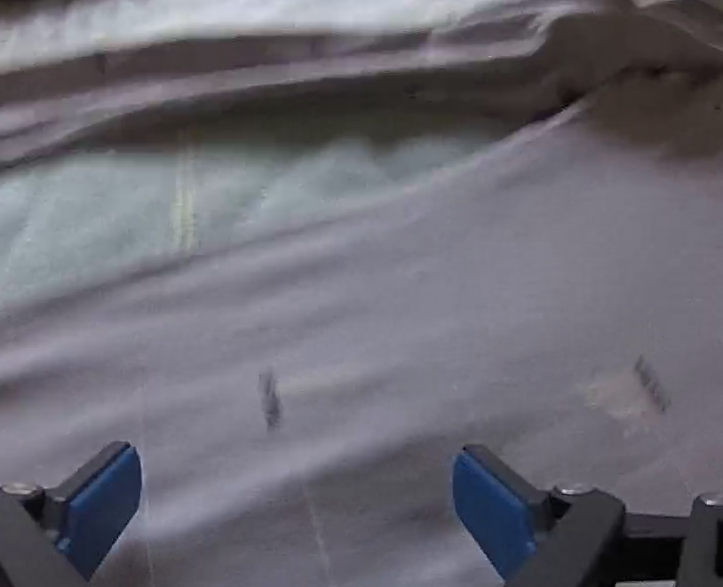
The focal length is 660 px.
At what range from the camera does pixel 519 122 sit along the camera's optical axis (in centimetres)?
30.7

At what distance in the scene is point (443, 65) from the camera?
0.311 metres

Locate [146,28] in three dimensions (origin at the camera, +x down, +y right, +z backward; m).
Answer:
(-0.187, -0.148, -0.422)

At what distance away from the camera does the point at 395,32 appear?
0.341 metres

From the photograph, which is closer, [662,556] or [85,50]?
[662,556]

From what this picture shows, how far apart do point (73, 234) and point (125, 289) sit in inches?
2.00

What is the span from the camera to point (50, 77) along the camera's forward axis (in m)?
0.329

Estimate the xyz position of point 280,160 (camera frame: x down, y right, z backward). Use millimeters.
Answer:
(-58, -35, -282)

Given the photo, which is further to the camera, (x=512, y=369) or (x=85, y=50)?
(x=85, y=50)

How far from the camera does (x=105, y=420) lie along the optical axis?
17.8 cm

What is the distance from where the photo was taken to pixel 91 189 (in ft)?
0.880

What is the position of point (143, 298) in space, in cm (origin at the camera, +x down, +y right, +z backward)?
(0.2, -7.2, -21.2)

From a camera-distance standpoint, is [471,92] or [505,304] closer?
[505,304]

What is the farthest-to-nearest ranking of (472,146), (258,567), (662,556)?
(472,146), (258,567), (662,556)

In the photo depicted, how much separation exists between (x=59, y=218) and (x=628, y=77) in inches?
11.28

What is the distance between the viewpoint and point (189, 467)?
170 millimetres

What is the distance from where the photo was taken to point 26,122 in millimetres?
307

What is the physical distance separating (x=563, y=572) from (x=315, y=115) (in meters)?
0.264

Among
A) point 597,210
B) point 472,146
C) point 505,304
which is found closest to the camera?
point 505,304

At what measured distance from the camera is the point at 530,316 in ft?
0.702

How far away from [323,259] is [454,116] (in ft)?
0.398

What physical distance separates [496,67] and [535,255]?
123mm

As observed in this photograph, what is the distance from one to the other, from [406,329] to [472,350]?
0.86 inches
